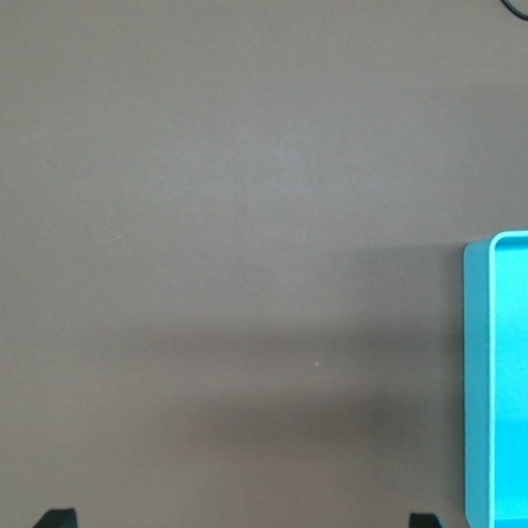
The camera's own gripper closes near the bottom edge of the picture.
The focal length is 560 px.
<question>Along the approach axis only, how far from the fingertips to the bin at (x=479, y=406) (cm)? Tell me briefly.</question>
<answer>35.8 centimetres in the pointing direction.</answer>
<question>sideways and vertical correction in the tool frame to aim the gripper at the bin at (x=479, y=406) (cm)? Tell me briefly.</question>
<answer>Go 19.6 centimetres right and 6.1 centimetres down.</answer>
